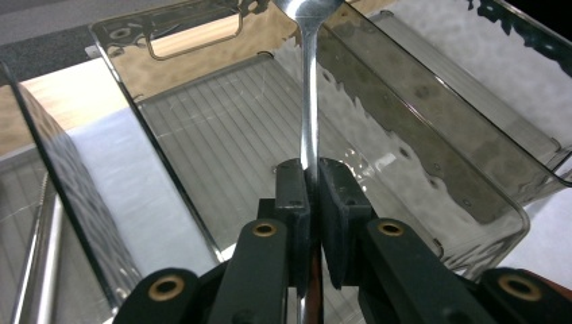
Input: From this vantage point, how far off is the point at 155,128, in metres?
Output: 0.246 metres.
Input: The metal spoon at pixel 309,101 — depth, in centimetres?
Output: 9.4 centimetres.
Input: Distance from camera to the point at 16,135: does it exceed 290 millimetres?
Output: No.
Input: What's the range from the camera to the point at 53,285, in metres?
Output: 0.179 metres.
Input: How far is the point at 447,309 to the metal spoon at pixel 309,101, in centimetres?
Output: 6.6 centimetres.
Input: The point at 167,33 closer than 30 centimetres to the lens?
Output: Yes.
